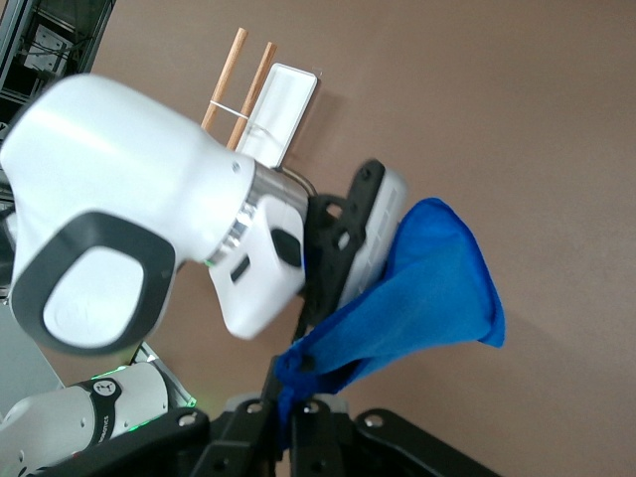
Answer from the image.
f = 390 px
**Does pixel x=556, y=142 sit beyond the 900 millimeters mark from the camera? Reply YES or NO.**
NO

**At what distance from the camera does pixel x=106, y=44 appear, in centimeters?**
101.7 centimeters

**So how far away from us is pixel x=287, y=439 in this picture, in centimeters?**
12.3 centimeters

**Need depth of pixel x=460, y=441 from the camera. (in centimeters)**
51.7 centimeters

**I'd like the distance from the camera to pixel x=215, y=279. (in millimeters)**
195 millimeters

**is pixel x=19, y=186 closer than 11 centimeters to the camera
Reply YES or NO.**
NO

